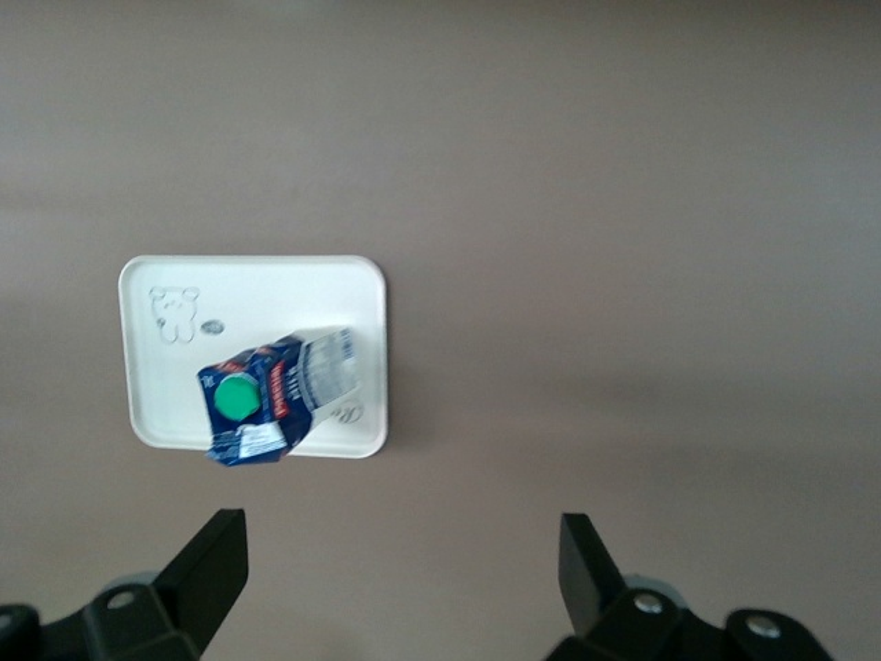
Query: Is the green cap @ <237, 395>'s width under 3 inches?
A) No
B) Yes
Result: B)
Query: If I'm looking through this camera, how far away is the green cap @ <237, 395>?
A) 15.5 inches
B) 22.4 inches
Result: A)
